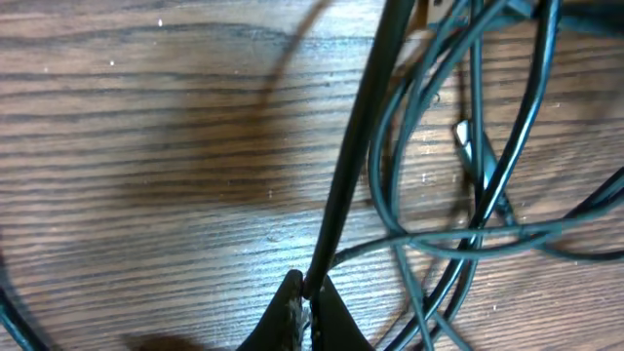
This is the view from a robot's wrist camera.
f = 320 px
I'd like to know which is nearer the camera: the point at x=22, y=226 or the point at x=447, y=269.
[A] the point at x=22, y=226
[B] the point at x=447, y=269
A
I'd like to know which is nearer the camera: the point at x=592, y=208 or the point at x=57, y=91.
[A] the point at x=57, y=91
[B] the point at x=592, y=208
A
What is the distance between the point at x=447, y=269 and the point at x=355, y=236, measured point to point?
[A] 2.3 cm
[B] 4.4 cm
B
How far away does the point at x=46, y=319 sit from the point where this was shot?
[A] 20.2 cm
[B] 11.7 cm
B
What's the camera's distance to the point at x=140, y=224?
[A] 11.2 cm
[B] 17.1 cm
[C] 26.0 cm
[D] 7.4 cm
A
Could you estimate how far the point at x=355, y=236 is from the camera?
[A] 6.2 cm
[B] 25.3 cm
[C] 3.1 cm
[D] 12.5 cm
D
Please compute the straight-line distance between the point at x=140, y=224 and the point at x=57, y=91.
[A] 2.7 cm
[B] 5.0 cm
B
